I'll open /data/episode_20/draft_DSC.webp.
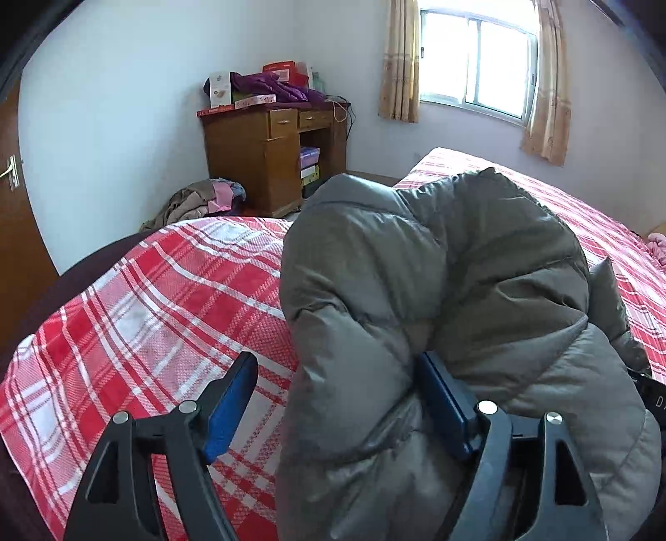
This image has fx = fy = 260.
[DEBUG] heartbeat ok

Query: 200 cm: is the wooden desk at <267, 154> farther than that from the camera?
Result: no
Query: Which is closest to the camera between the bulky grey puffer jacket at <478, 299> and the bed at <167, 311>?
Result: the bulky grey puffer jacket
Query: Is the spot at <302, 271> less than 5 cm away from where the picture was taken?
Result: no
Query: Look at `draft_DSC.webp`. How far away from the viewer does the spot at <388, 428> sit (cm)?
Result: 7.9 cm
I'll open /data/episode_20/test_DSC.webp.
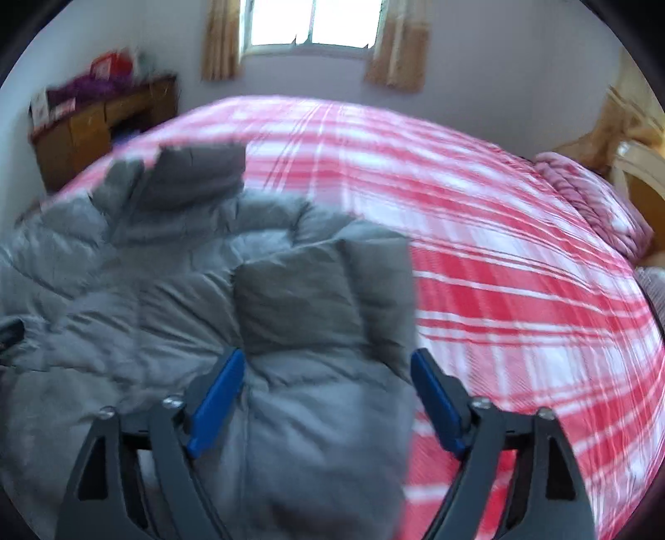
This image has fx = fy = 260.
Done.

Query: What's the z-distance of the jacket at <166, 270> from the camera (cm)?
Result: 15.3 cm
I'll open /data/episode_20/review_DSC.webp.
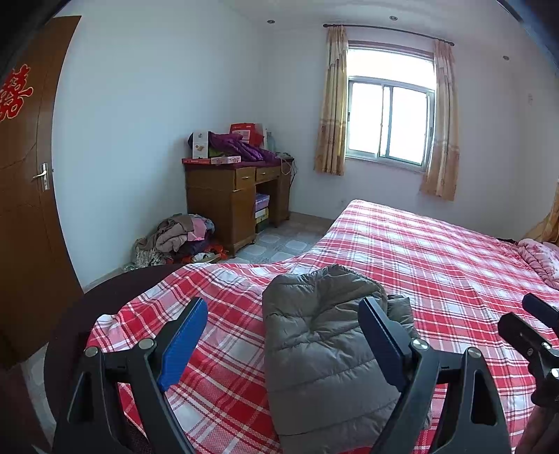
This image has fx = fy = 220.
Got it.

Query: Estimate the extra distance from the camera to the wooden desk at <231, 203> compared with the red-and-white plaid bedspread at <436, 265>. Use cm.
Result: 97.6 cm
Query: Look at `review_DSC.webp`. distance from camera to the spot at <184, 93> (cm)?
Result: 143.5 cm
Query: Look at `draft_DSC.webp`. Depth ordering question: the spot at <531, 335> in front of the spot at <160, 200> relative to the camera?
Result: yes
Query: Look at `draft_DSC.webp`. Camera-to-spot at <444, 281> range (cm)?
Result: 11.0 cm
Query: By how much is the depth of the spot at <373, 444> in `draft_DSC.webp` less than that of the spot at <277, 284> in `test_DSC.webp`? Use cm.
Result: 6.2 cm
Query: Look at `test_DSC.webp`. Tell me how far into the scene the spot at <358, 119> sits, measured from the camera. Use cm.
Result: 65.5 cm
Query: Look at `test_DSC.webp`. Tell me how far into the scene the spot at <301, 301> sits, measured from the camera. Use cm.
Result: 13.2 cm
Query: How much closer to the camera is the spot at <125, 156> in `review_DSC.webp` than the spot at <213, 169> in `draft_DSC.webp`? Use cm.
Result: 32.4 cm
